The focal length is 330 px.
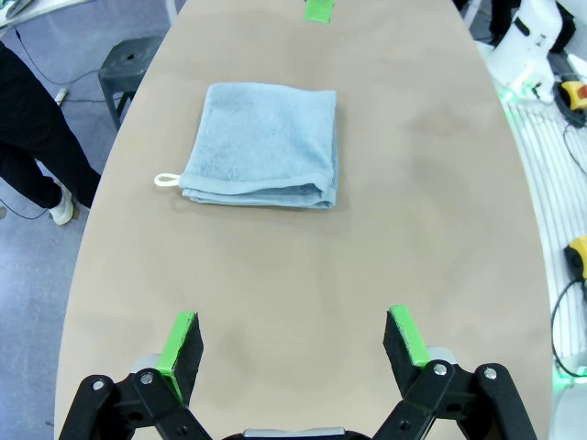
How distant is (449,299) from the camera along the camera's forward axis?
1.106 feet

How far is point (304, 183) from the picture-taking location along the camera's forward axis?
1.196ft

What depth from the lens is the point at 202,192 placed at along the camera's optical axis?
0.373m

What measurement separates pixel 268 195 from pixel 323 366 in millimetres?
192

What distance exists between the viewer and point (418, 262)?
1.159 feet

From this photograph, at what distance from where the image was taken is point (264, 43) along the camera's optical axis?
1.610 feet

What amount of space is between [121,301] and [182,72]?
0.347 m

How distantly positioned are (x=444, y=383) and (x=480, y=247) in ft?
1.097

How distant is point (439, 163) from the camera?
0.408 m

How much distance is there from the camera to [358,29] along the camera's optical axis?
0.518 meters

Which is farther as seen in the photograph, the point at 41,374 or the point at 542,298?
the point at 41,374

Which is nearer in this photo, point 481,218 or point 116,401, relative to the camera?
point 116,401

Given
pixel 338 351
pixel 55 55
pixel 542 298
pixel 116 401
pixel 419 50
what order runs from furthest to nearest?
pixel 55 55, pixel 419 50, pixel 542 298, pixel 338 351, pixel 116 401

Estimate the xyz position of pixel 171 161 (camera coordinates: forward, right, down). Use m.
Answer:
(0.395, -0.153, -0.080)

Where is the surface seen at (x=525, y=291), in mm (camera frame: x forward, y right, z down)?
(341, 291, 84)

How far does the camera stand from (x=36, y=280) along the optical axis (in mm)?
1182

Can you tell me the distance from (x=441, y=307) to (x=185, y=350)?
0.306 m

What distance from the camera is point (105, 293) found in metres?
0.327

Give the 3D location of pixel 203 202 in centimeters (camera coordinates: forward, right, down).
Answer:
(37.2, -10.3, -2.7)

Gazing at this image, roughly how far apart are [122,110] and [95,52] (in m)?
0.896

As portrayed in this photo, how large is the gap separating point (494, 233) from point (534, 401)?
0.224m

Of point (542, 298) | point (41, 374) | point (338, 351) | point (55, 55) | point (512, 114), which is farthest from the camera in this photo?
point (55, 55)

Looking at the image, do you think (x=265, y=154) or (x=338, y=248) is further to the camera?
(x=265, y=154)
